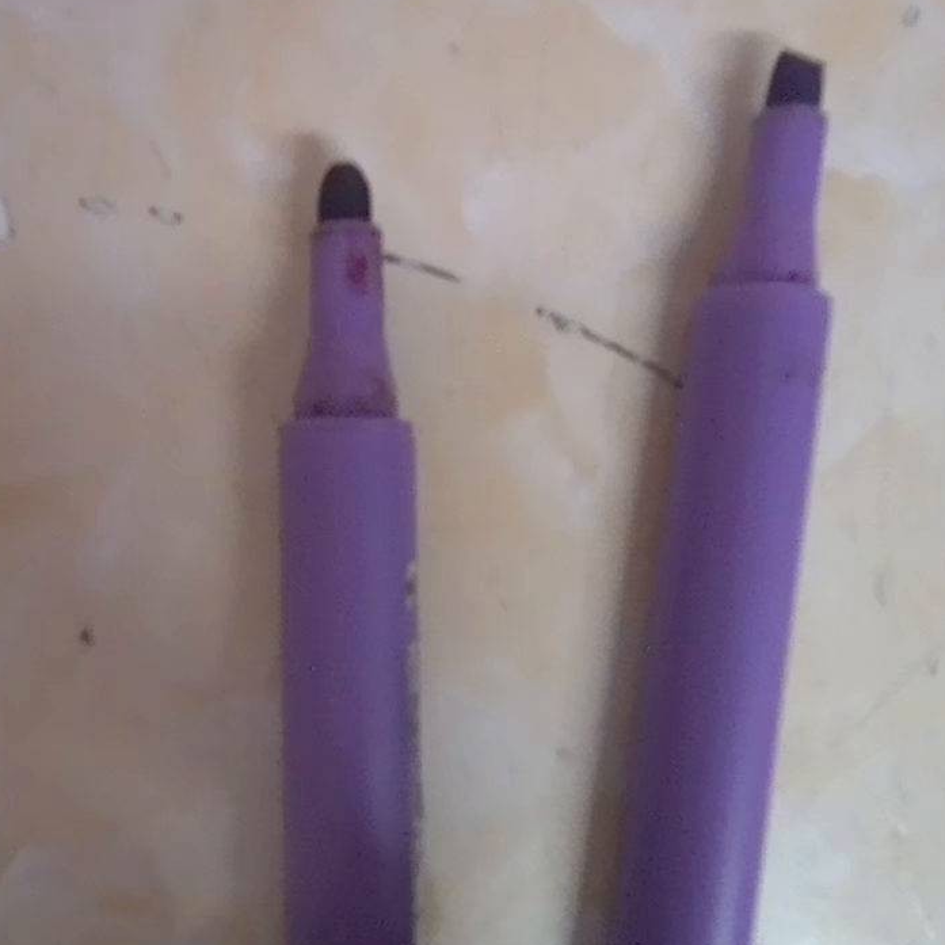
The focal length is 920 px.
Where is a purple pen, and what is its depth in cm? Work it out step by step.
Position in the image: (745, 411)
Endpoints: (652, 616), (789, 633)
Size in pixels = √((789 - 652)² + (633 - 616)²) = 138 px
Actual size ≈ 1.5 cm
Depth = focal length · actual size / size in pixels = 920 · 1.5 / 138 = 10.0 cm
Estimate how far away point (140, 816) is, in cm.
10.5
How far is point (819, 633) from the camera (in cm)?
11.3
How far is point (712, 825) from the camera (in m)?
0.10
